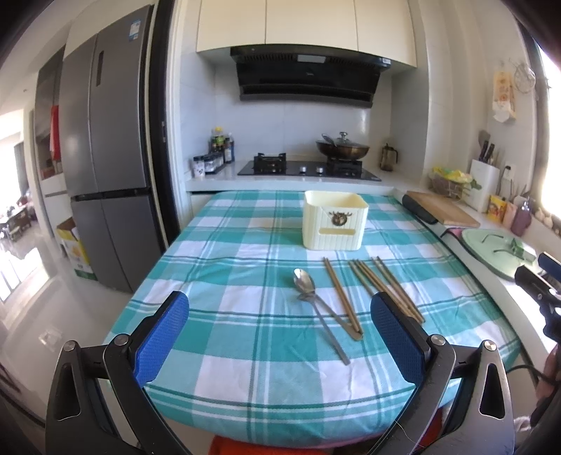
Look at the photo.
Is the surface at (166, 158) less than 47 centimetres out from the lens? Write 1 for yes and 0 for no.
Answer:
0
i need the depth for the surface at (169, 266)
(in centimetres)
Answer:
Around 49.1 centimetres
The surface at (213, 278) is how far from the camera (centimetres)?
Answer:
Around 45.9 centimetres
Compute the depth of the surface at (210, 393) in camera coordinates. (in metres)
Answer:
Around 0.228 metres
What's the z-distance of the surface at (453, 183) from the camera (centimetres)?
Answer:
Around 80.6 centimetres
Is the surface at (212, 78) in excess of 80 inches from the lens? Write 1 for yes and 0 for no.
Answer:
0
